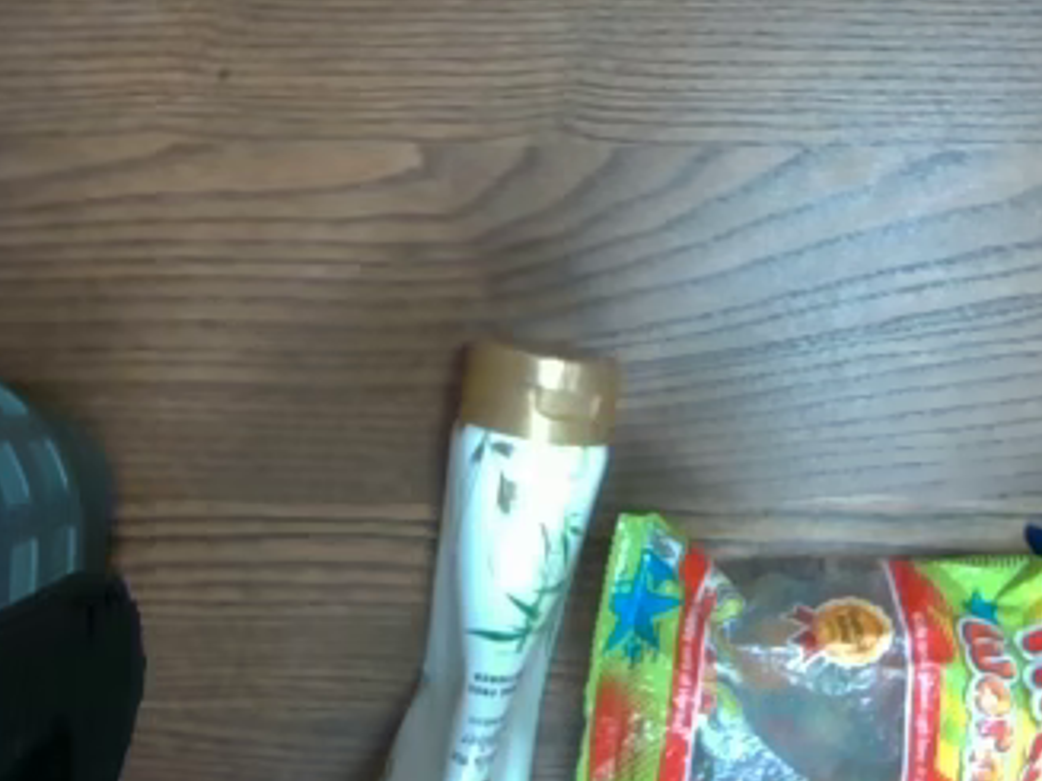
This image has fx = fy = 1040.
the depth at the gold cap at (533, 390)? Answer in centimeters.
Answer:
30 cm
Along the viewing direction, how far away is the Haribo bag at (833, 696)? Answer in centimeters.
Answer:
31 cm
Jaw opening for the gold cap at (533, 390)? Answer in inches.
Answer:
1 in
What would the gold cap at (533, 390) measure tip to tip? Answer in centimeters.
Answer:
5 cm
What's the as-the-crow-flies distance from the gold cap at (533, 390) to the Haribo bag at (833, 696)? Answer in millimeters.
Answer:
127 mm
